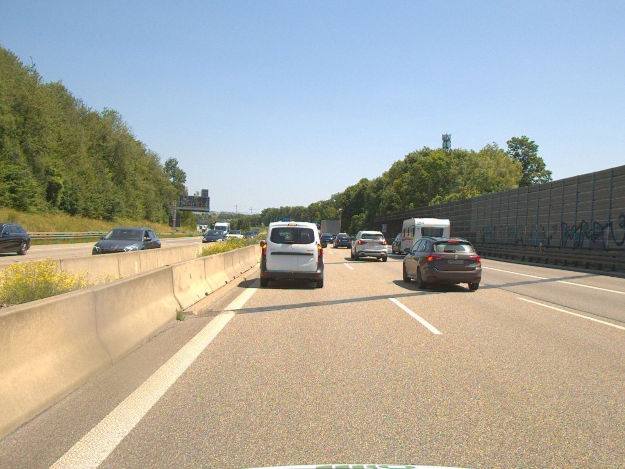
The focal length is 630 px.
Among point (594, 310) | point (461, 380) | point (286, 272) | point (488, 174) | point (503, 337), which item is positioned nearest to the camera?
point (461, 380)

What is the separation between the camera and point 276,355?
786 cm

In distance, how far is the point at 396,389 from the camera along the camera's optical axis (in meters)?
6.26

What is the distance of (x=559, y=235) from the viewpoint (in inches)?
1492

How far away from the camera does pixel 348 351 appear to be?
8.18 meters

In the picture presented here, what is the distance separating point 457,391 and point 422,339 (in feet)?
10.4

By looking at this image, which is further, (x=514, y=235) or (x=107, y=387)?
(x=514, y=235)

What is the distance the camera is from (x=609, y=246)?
3146 centimetres

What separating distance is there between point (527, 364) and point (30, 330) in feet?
18.0

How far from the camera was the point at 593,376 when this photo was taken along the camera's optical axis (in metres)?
6.84

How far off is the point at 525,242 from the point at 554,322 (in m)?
34.1

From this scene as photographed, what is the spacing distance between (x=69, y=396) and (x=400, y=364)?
366 cm

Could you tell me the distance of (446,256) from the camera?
17114 millimetres

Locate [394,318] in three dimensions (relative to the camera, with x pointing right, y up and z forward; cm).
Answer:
(150, -147, 1152)

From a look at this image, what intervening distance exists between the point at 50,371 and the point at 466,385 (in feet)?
13.0

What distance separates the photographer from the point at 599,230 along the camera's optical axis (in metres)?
32.8

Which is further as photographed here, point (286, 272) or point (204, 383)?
point (286, 272)

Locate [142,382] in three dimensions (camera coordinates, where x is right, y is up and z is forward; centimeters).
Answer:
(-171, -142, 642)

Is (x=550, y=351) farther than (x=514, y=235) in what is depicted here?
No

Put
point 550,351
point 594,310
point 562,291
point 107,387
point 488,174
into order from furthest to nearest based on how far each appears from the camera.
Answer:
point 488,174, point 562,291, point 594,310, point 550,351, point 107,387

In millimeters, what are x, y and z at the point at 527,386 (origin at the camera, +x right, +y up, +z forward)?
(2187, -1469, 6347)

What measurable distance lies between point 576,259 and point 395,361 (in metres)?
27.5

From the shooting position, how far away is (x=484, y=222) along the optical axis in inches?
2106
